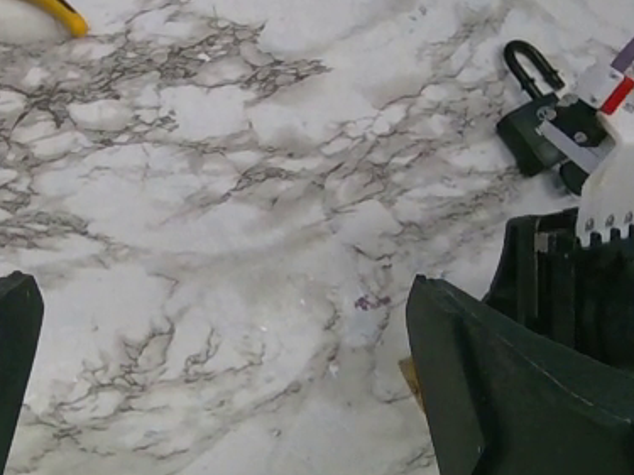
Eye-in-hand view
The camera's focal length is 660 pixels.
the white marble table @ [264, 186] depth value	43.1 centimetres
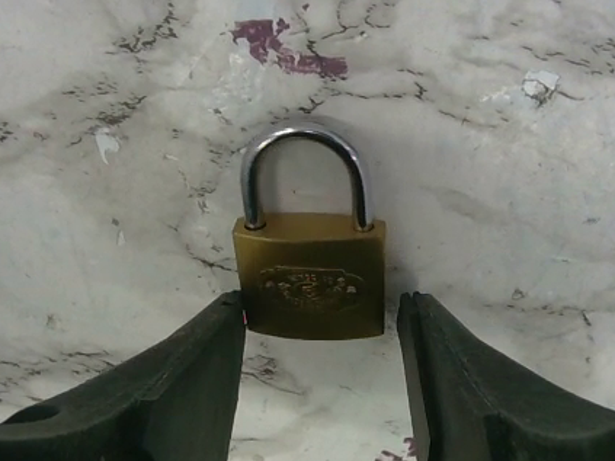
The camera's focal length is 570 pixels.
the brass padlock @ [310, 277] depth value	14.3 centimetres
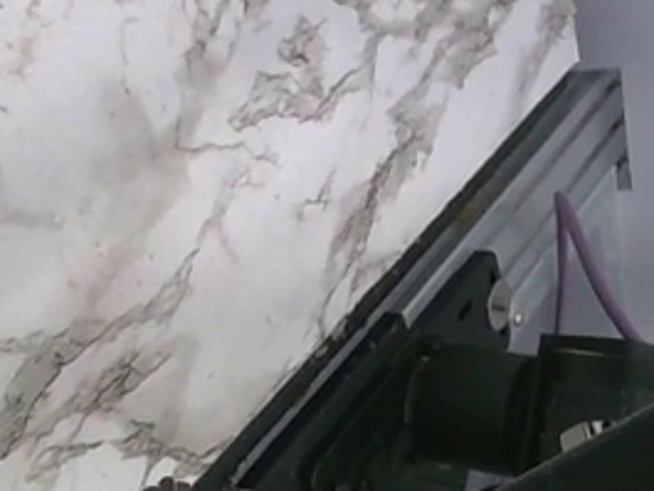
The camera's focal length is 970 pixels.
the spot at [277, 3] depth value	40.5 centimetres
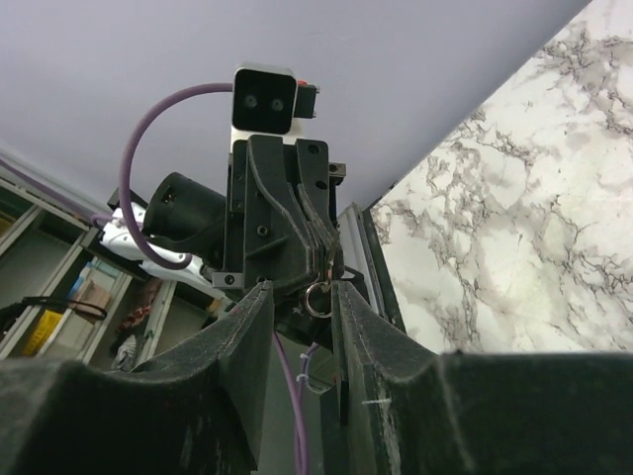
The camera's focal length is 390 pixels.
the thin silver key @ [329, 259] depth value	16.0 centimetres
